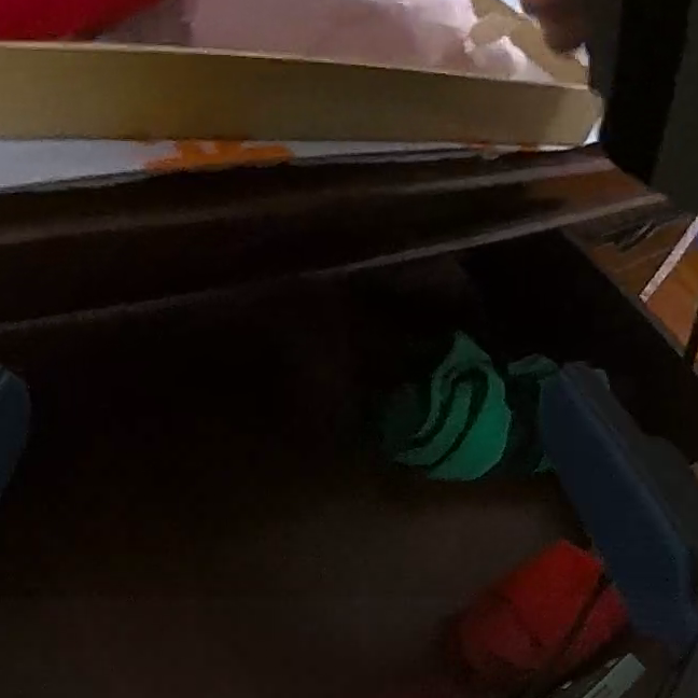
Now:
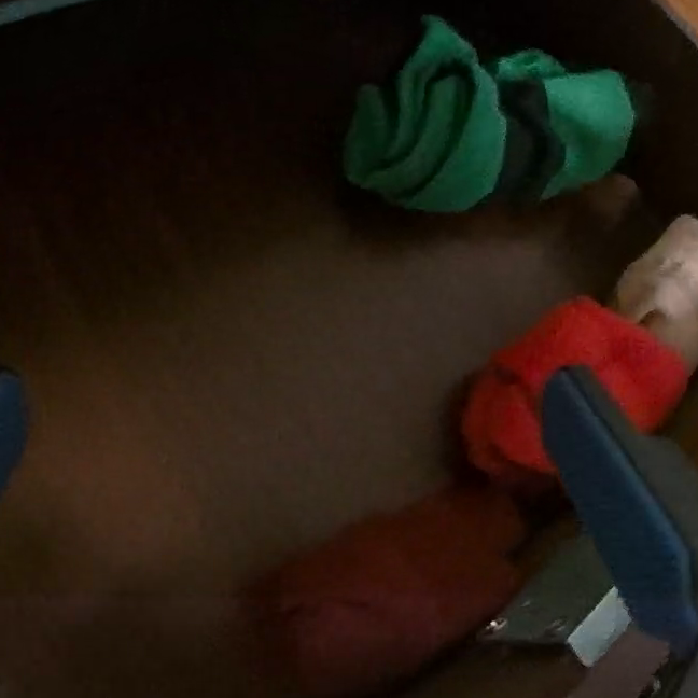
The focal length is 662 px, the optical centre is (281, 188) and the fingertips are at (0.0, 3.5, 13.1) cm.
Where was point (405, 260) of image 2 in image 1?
[426, 516]
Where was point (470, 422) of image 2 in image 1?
[467, 630]
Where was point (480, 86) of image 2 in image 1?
[492, 385]
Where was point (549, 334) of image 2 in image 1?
[534, 567]
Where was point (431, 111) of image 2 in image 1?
[454, 403]
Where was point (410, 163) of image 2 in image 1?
[435, 442]
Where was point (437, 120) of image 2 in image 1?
[458, 410]
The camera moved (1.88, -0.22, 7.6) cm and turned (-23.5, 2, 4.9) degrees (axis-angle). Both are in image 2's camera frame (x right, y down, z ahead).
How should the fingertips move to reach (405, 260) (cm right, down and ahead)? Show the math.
Same point in image 1: (426, 516)
Lens distortion: too large to triangulate
Depth by eye ≈ 21.6 cm
Right of the camera = (x - centre x) * depth / focal length = (405 - 281) * 21.6 / 662 = 4.0 cm
Down from the camera = (y - centre y) * depth / focal length = (260 - 188) * 21.6 / 662 = 2.3 cm
From the fingertips = (right, down, depth) - fingertips = (4.0, 2.3, 21.6) - (0.0, 3.5, 13.1) = (4.0, -1.2, 8.5) cm
Between the fingers? no
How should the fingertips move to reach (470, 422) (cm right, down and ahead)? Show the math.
Same point in image 1: (467, 630)
Lens distortion: too large to triangulate
Depth by eye ≈ 17.9 cm
Right of the camera ≈ 5.5 cm
Down from the camera ≈ 6.8 cm
From the fingertips = (right, down, depth) - fingertips = (5.5, 6.8, 17.9) - (0.0, 3.5, 13.1) = (5.5, 3.3, 4.8) cm
Between the fingers? no
